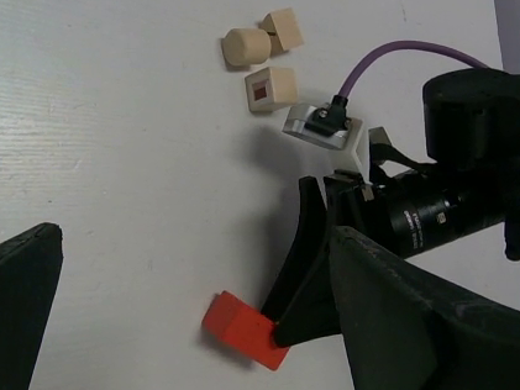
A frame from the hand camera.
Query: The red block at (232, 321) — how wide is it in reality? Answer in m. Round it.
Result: 0.03 meters
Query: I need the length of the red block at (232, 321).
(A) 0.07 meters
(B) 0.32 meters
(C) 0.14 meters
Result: A
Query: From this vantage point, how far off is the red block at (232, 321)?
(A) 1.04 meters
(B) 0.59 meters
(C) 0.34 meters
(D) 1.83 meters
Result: C
